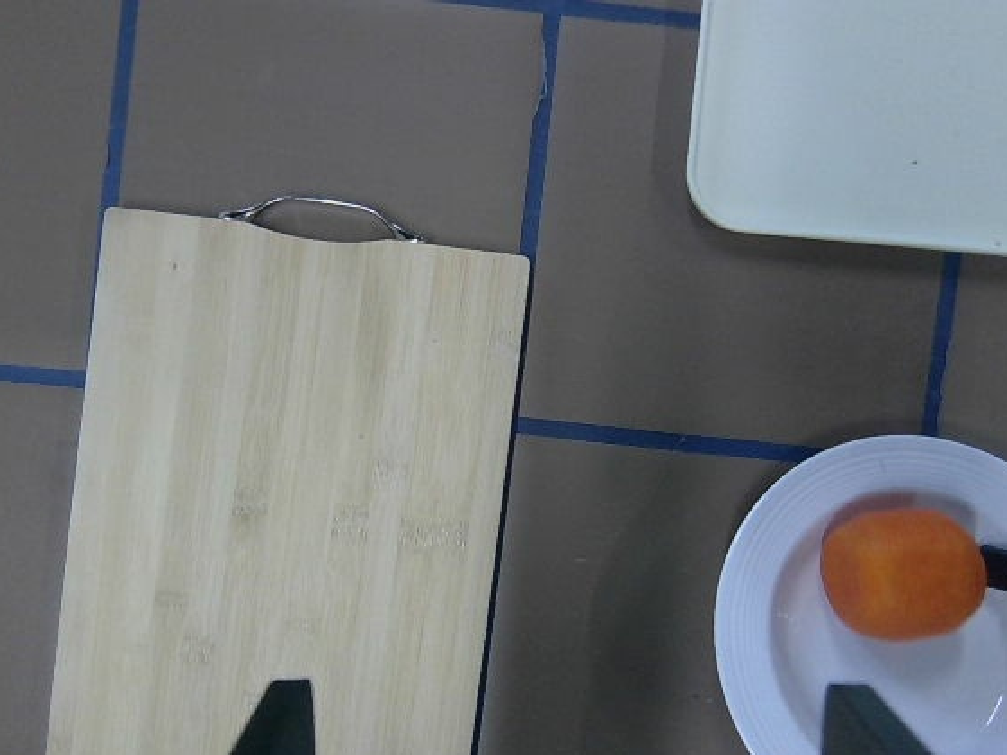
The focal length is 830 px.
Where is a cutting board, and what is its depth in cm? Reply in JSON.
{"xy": [294, 522], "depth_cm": 47.3}
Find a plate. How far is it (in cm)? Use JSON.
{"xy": [777, 630], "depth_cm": 46.4}
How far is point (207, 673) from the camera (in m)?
0.477
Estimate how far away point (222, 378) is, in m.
0.472
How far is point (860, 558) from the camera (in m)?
0.441
